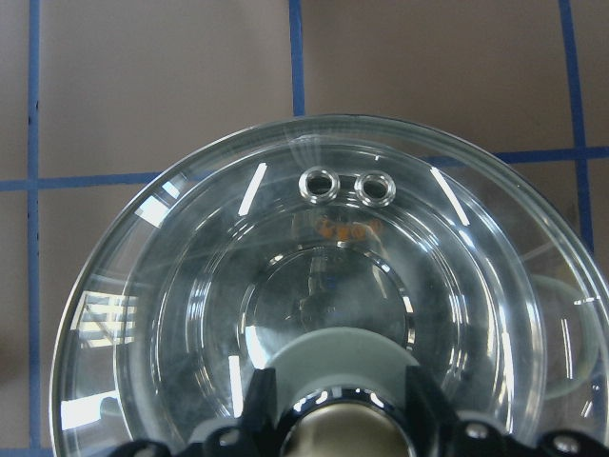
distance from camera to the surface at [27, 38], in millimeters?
Approximately 472 mm.

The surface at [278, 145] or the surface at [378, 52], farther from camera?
The surface at [378, 52] is the farther one.

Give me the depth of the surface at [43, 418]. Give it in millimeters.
It's about 439 mm away.

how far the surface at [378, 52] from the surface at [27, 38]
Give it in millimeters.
About 378 mm.

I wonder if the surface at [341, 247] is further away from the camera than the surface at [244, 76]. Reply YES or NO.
NO

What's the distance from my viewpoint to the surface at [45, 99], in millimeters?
It's 466 mm away.

